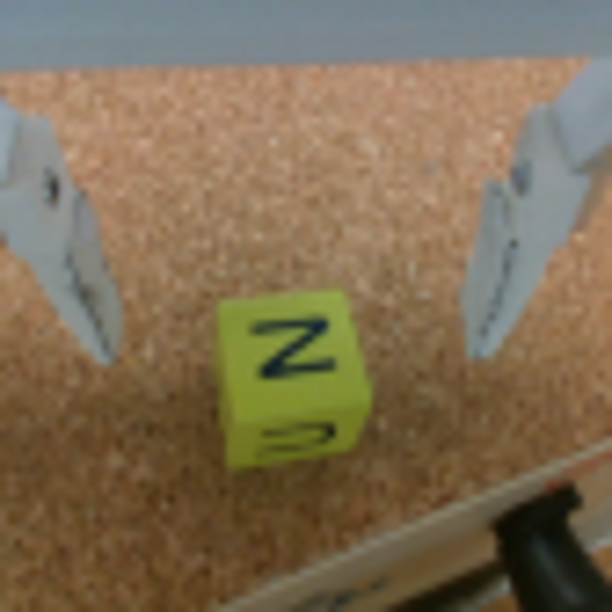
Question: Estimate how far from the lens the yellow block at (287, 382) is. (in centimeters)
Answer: 18.0cm

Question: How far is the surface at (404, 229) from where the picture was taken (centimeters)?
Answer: 24.4cm

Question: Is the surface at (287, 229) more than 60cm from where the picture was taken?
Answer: no

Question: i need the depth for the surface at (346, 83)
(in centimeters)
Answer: 27.2cm

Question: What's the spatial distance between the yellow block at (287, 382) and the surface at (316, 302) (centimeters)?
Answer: 2.3cm

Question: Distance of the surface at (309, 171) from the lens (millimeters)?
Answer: 252mm

